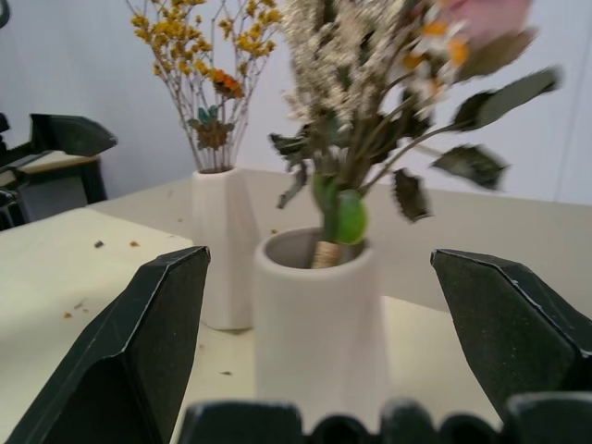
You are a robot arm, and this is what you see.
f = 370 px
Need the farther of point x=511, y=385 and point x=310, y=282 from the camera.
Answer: Probably point x=310, y=282.
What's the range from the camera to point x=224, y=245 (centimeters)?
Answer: 31.3 centimetres from the camera.
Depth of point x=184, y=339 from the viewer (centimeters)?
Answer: Roughly 8.0 centimetres from the viewpoint.
